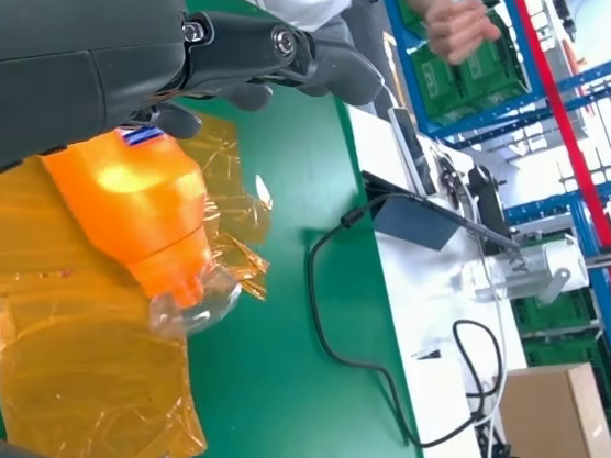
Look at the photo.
whats closer to the camera the spot at (1, 425) or the spot at (19, 179) -> The spot at (1, 425)
depth from camera for the spot at (136, 215) -> 257 mm
How far from the camera would you say the spot at (126, 185) is? -> 252 mm
